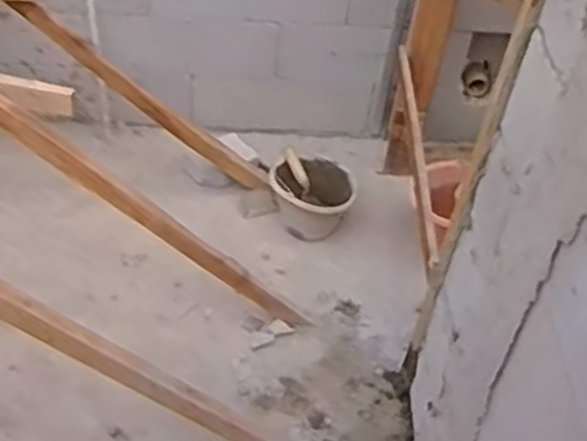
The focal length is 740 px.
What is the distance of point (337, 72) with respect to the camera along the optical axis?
237.7 centimetres

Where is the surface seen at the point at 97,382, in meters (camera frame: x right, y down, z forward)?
(-0.470, 0.387, 1.737)

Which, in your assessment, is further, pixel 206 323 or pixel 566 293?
pixel 206 323

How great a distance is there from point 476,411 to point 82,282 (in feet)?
3.893

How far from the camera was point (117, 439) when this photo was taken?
1.688 m

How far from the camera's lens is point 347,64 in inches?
92.79

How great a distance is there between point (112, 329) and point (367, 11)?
3.892 ft

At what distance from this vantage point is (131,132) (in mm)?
2379

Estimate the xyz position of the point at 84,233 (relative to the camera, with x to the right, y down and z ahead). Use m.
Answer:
(-0.614, 0.039, 2.130)

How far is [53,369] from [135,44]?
3.442 feet

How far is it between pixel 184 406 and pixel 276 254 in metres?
0.741

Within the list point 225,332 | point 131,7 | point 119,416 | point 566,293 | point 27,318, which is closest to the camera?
point 566,293

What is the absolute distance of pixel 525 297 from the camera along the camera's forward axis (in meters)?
1.087

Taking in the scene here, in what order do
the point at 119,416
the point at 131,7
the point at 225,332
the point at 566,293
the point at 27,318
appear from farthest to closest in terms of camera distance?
1. the point at 131,7
2. the point at 225,332
3. the point at 119,416
4. the point at 27,318
5. the point at 566,293

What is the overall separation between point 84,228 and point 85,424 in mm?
653

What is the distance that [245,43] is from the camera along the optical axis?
2.300 meters

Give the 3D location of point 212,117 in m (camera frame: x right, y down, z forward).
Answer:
(-0.272, -0.340, 2.441)

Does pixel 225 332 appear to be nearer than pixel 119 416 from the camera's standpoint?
No

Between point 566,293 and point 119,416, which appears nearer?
point 566,293

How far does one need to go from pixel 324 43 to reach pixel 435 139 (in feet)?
1.767

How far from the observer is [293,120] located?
2496 mm

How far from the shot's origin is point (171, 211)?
7.484 ft

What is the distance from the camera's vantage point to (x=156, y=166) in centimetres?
234.4
